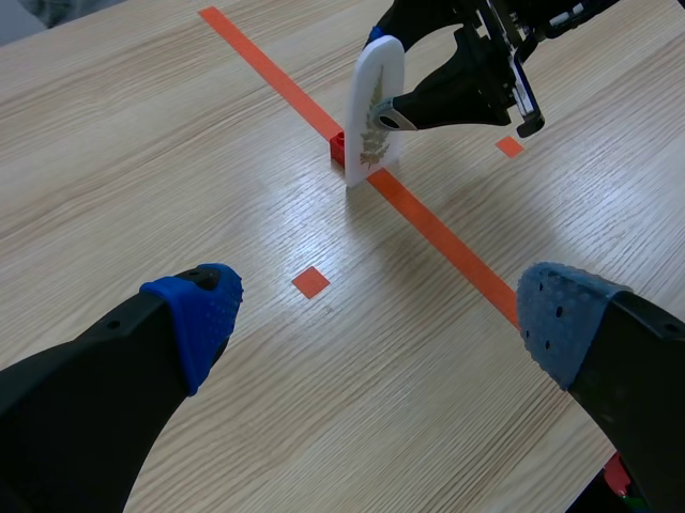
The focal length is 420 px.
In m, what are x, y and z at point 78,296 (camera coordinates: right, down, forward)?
(-0.187, 0.022, 0.291)

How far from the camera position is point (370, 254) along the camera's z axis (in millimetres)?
312

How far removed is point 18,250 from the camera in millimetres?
306

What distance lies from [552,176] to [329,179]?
186mm

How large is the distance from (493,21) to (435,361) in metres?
0.20

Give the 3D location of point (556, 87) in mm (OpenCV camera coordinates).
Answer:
(199, -169, 395)

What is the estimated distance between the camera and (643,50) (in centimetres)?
42.0

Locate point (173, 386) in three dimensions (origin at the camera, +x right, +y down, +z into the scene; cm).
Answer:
(-3.9, 2.7, 9.4)

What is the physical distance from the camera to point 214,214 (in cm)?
32.4

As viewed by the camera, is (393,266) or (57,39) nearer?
(393,266)

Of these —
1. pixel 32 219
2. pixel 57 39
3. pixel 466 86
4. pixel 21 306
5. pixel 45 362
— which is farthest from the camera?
pixel 57 39

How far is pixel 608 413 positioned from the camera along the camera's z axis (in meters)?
0.09

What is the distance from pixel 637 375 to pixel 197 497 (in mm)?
242

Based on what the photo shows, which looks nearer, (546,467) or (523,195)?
(546,467)

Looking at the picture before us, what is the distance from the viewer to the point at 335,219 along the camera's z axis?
0.32m

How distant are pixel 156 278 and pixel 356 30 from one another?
0.31 m

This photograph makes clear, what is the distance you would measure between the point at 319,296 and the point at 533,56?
328 mm

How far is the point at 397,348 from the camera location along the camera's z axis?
0.28 m

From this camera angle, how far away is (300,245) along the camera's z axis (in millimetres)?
314

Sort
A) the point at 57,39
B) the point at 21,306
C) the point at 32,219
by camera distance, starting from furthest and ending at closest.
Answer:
the point at 57,39, the point at 32,219, the point at 21,306

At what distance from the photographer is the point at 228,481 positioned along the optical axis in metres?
0.24

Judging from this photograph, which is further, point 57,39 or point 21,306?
point 57,39

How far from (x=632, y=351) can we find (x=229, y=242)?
27.6cm
